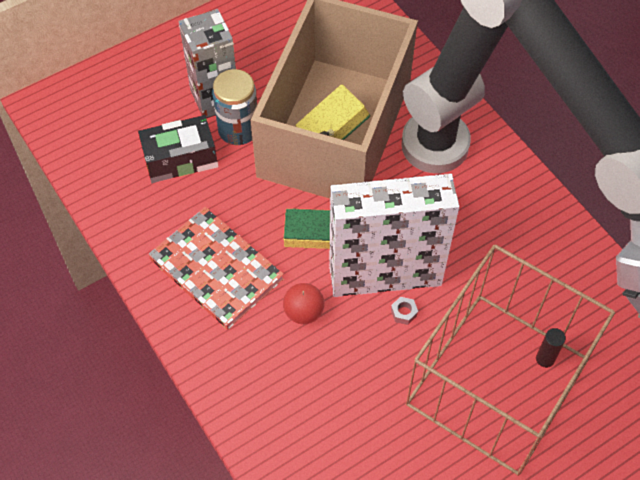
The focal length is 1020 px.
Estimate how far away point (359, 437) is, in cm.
158.4
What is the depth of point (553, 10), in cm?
139.8
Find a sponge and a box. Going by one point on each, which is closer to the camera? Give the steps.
Sponge: pixel (307, 228), depth ≈ 173.7 cm
Box: pixel (391, 234), depth ≈ 154.8 cm
Comparison: 154.8 < 173.7
Closer: box
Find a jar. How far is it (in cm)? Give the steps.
Location: (234, 106)
Edges: (235, 69), (235, 144)
Size in pixels = 144 - 69 = 75 px
Actual size ≈ 14.1 cm
Distance = focal length × actual size / size in pixels = 1020 × 14.1 / 75 = 191.8 cm
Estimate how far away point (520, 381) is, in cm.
163.2
